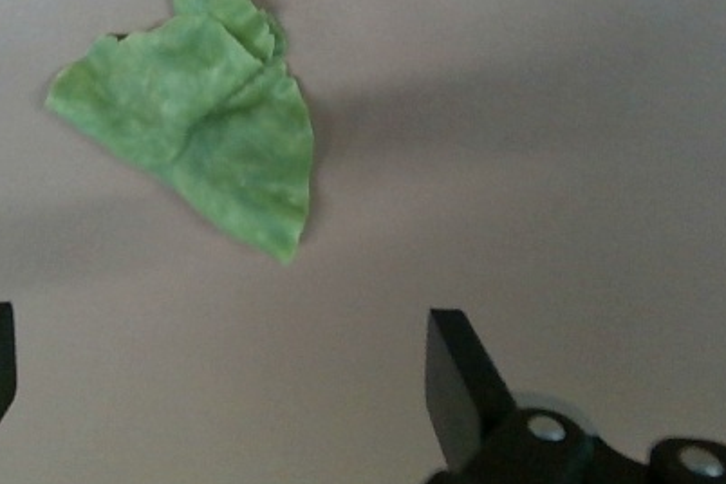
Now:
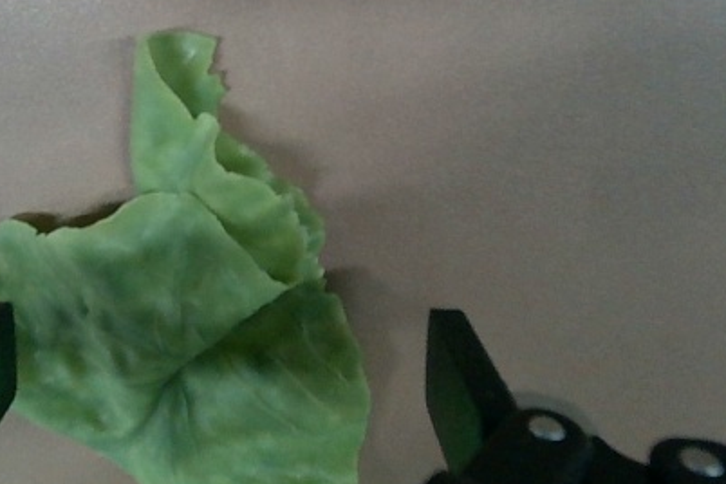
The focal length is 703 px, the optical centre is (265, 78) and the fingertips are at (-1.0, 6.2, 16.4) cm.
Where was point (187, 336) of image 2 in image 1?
[206, 97]
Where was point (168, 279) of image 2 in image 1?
[194, 62]
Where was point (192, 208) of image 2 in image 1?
[207, 21]
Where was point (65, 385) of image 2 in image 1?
[136, 131]
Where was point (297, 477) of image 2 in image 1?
[271, 189]
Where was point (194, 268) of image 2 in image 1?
[209, 55]
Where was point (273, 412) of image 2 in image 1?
[257, 147]
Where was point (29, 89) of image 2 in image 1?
out of view
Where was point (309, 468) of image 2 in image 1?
[279, 183]
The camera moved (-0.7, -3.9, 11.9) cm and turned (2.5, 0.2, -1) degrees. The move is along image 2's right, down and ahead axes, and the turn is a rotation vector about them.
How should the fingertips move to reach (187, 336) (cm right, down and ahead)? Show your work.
Match in image 1: (206, 97)
Lens distortion: small
Corrected for the turn = (206, 97) rotated by (-2.5, -0.2, 1) degrees = (203, 127)
Disparity in y = 127 - 336 = -209 px
Pixels from centre = 127 - 78 = 49 px
Depth = (focal length * move down - pixels from centre * move ahead) / disparity = (703 * (-3.9) - 49 * 11.9) / (-209) = (-2741.7 - 583.1) / (-209) = -3324.8 / (-209) = 15.9 cm
Right of the camera = (x - centre x) * depth / focal length = (187 - 265) * 15.9 / 703 = -1.8 cm
Down from the camera = (y - centre y) * depth / focal length = (336 - 78) * 15.9 / 703 = 5.8 cm
Offset = (right, down, depth) - fingertips = (-1.8, 5.8, 15.9) - (-1.0, 6.2, 16.4) = (-0.8, -0.4, -0.5) cm
Between the fingers? yes
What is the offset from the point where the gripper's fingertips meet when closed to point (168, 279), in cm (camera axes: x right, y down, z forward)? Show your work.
Match in image 1: (194, 62)
Lens distortion: small
Corrected for the turn = (194, 62) rotated by (-2.5, -0.2, 1) degrees = (192, 91)
Disparity in y = 91 - 279 = -188 px
Pixels from centre = 91 - 78 = 13 px
Depth = (focal length * move down - pixels from centre * move ahead) / disparity = (703 * (-3.9) - 13 * 11.9) / (-188) = (-2741.7 - 154.7) / (-188) = -2896.4 / (-188) = 15.4 cm
Right of the camera = (x - centre x) * depth / focal length = (168 - 265) * 15.4 / 703 = -2.1 cm
Down from the camera = (y - centre y) * depth / focal length = (279 - 78) * 15.4 / 703 = 4.4 cm
Offset = (right, down, depth) - fingertips = (-2.1, 4.4, 15.4) - (-1.0, 6.2, 16.4) = (-1.1, -1.8, -1.0) cm
Between the fingers? no
